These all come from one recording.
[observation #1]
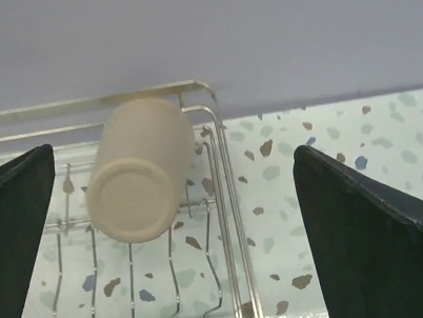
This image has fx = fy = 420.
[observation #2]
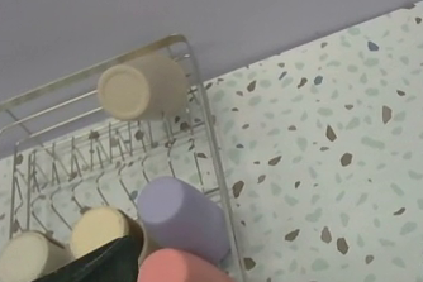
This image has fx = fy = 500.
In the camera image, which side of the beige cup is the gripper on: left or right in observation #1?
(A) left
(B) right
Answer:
B
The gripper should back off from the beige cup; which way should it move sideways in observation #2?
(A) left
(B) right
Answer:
B
